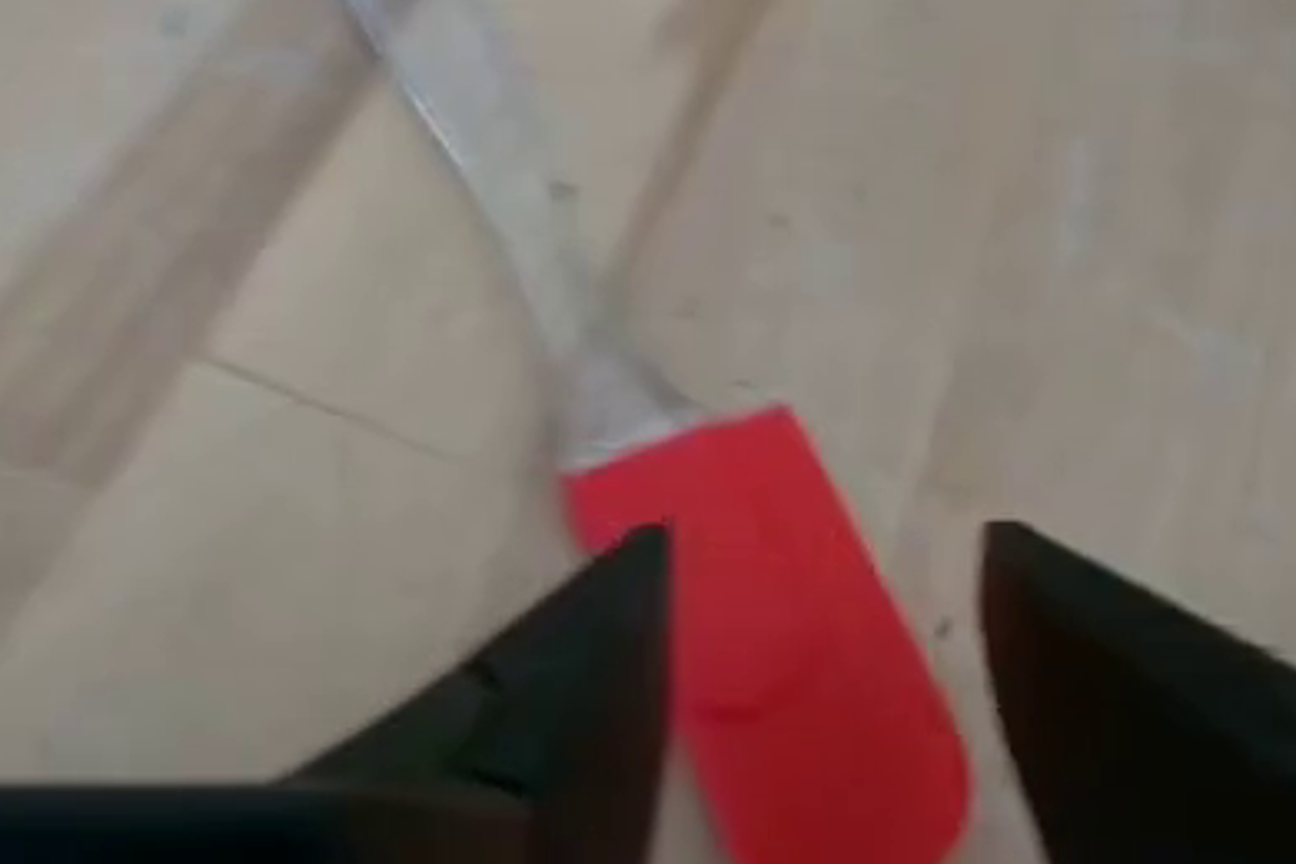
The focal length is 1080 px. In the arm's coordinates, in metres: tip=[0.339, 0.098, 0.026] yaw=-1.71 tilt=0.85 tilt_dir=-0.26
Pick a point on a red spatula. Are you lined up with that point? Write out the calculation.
Red spatula: at (815, 719)
Going straight down, the gripper lands at: (783, 623)
Gap right in the picture: about 0.004 m
Gap up in the picture: about -0.011 m
Picture right, in the arm's axes = (cos(yaw), sin(yaw)) = (cos(-1.71), sin(-1.71)) = (-0.139, -0.990)
Picture up, in the arm's axes = (-sin(yaw), cos(yaw)) = (0.990, -0.139)
Move = gap right * picture right + gap up * picture up = 0.004 * (-0.139, -0.990) + (-0.011) * (0.990, -0.139) = (-0.011, -0.002) m
Target = tip + move = (0.339, 0.098) + (-0.011, -0.002) = (0.328, 0.096) m
Length of the move = sqrt((-0.011)^2 + (-0.002)^2) = 0.011 m
Lined up (within 0.02 m)? 0.011 < 0.02, so yes
